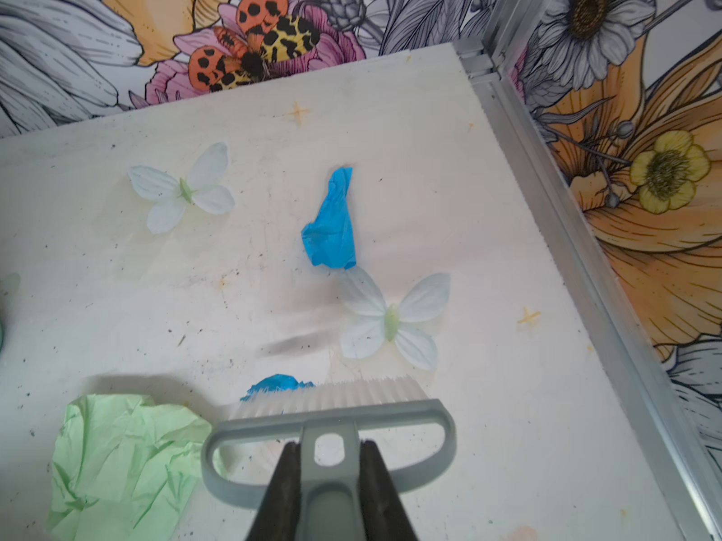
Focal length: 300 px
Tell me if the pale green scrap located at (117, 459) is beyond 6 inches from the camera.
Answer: yes
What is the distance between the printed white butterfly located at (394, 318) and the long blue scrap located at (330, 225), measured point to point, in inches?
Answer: 4.0
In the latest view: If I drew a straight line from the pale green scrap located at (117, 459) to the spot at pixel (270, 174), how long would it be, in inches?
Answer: 10.7
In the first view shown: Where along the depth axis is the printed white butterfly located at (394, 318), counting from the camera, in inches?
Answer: 10.9
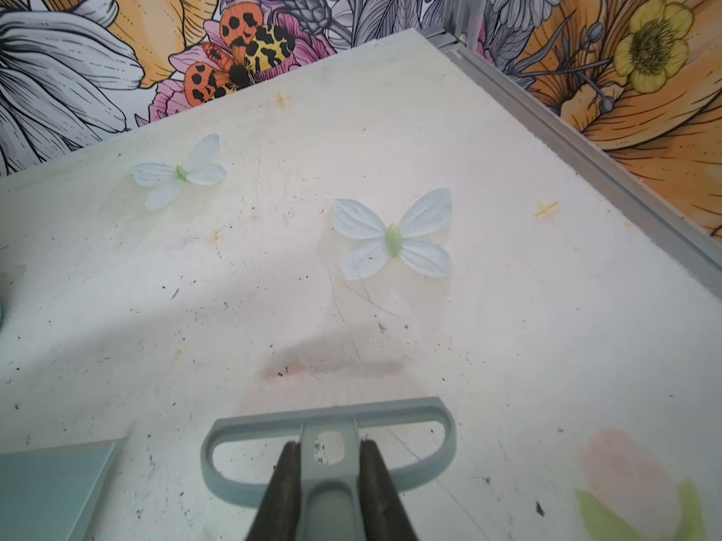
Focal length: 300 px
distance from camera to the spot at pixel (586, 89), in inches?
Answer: 14.1
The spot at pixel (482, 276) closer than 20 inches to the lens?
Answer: yes
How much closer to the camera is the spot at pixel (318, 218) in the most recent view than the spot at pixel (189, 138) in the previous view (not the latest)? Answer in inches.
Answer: 1.9
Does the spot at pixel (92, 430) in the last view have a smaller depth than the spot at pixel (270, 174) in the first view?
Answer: yes
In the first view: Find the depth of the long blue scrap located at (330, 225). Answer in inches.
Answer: 11.6
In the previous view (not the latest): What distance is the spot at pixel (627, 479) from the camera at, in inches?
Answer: 10.0
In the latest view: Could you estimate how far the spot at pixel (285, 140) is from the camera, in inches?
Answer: 13.0
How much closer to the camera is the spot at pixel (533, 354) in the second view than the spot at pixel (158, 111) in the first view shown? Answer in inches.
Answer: 4.8
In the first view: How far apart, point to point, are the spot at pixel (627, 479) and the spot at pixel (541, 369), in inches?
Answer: 3.7
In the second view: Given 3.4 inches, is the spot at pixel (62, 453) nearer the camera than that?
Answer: no
